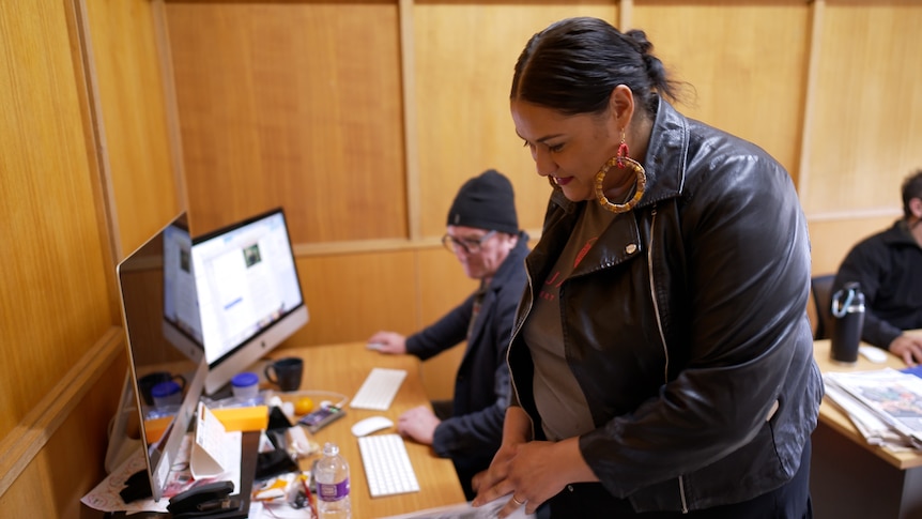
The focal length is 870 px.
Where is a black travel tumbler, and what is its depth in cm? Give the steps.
Pixel: (847, 323)
Endpoints: (844, 363), (851, 281)
Size in the image = sqrt((851 - 844)**2 + (363 - 281)**2) = 82 px
Real size ~ 21.3 cm
Depth = focal length * real size / size in the image = 870 * 21.3 / 82 = 226.0 cm
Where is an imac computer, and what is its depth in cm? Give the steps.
Pixel: (153, 368)
Endpoints: (151, 238), (155, 499)
Size in the image = sqrt((155 - 151)**2 + (499 - 238)**2) = 261 px
Real size ~ 48.9 cm
Depth = focal length * real size / size in the image = 870 * 48.9 / 261 = 163.0 cm
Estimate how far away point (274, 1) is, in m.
2.72
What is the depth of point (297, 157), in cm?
285.4
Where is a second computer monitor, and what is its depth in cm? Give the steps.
Pixel: (246, 294)
Endpoints: (216, 391), (259, 215)
Size in the image = sqrt((259 - 216)**2 + (391 - 215)**2) = 181 px
Real size ~ 46.9 cm
Depth = focal length * real size / size in the image = 870 * 46.9 / 181 = 225.4 cm
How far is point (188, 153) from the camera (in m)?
2.77
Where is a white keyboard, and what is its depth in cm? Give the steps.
Pixel: (387, 466)
Endpoints: (371, 434), (402, 492)
Size in the image = sqrt((402 - 371)**2 + (492 - 434)**2) = 66 px
Real size ~ 14.3 cm
Depth = focal length * real size / size in the image = 870 * 14.3 / 66 = 188.5 cm
